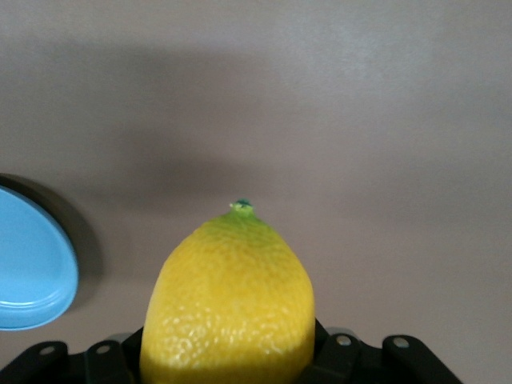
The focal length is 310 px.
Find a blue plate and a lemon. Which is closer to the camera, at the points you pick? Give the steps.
Blue plate: at (38, 260), depth: about 34.8 cm
Lemon: at (230, 316), depth: about 8.6 cm
Comparison: 8.6 < 34.8
Answer: lemon
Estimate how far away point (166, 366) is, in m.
0.087
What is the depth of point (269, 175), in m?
0.320
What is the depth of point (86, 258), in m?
0.361
